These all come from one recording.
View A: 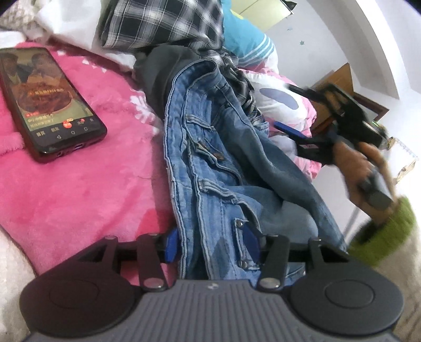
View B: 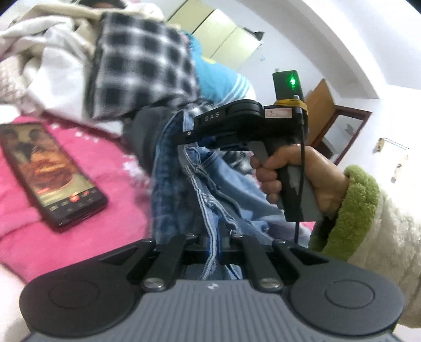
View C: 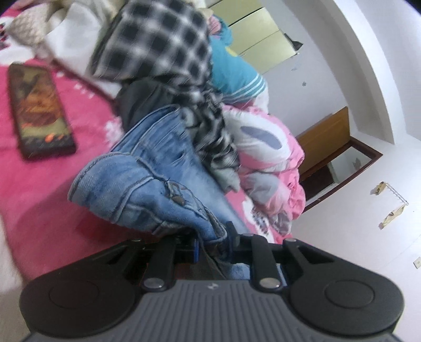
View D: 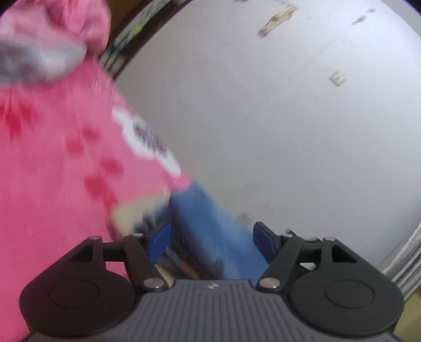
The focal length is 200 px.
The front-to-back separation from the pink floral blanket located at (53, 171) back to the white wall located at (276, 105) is 82.7 cm.
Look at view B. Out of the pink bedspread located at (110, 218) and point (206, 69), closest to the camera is the pink bedspread located at (110, 218).
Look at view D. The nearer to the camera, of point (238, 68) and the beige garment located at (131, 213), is the beige garment located at (131, 213).
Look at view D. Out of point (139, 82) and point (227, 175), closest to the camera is point (227, 175).
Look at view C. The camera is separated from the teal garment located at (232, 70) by 60.8 cm.
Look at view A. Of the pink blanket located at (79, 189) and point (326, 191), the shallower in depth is the pink blanket located at (79, 189).
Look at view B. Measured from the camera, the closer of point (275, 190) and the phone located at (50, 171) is the phone located at (50, 171).
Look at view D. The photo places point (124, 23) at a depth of 145.2 cm.
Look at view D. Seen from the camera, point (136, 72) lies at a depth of 136.1 cm.
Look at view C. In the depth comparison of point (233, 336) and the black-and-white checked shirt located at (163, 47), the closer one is point (233, 336).
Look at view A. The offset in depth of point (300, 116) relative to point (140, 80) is 46.1 cm.
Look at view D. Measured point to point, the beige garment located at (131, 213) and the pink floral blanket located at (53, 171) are 13.0 cm apart.
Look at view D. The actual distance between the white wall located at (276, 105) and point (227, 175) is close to 51.7 cm.
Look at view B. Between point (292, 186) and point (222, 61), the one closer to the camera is point (292, 186).
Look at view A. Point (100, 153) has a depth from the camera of 13.1 cm.
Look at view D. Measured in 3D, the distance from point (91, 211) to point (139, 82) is 146.4 cm.
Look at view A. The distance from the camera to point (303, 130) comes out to 78.2 cm.
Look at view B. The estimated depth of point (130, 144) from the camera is 29.1 cm.
